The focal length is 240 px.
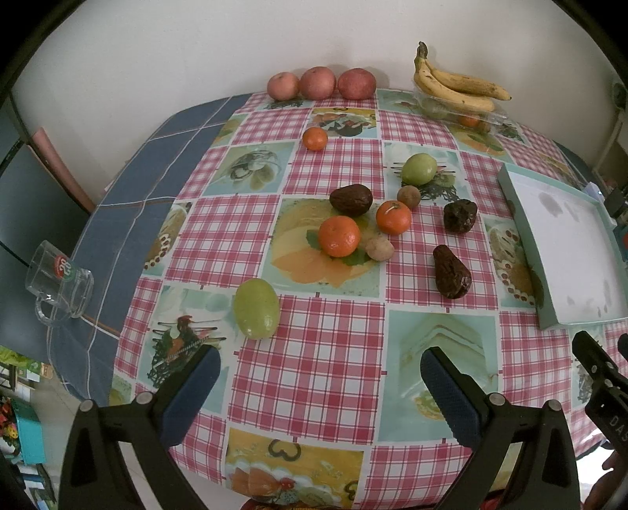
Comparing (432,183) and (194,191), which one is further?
(194,191)

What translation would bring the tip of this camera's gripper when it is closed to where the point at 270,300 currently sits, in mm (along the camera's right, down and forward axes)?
(-38, -15, 61)

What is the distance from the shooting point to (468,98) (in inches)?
10.84

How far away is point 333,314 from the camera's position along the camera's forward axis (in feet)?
0.690

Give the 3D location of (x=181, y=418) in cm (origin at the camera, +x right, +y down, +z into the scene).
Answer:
(-4.8, 5.0, 6.3)

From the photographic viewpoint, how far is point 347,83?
1.171 feet

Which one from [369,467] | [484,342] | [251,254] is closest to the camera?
[369,467]

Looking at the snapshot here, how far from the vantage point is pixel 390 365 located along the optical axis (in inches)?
7.27

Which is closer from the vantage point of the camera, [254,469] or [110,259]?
[254,469]

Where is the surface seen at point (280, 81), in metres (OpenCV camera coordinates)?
(-0.079, -0.400, 0.374)

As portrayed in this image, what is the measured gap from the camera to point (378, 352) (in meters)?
0.191

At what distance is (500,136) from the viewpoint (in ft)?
1.058

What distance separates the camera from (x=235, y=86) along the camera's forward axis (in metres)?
0.450

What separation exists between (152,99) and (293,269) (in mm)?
746

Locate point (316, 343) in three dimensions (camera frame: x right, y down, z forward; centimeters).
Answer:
(-0.1, 5.7, 20.0)

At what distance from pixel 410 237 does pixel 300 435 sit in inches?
8.47

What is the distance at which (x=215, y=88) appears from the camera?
0.450m

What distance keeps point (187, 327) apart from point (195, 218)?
0.146 m

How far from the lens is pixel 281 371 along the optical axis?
0.624 ft

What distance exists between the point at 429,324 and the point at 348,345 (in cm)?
7.6

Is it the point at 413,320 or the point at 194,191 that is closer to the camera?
the point at 413,320

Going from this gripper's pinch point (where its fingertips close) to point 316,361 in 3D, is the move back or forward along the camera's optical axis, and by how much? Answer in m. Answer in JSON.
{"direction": "forward", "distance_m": 0.062}

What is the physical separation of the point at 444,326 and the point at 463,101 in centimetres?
38.4

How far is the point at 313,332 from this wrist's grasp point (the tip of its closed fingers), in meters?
0.076

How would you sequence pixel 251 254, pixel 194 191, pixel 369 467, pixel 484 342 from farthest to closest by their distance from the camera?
pixel 194 191 > pixel 251 254 > pixel 484 342 > pixel 369 467

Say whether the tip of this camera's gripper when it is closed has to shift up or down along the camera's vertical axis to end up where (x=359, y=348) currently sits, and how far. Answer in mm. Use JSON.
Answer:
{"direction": "down", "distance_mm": 27}

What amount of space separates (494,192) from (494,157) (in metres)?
0.086
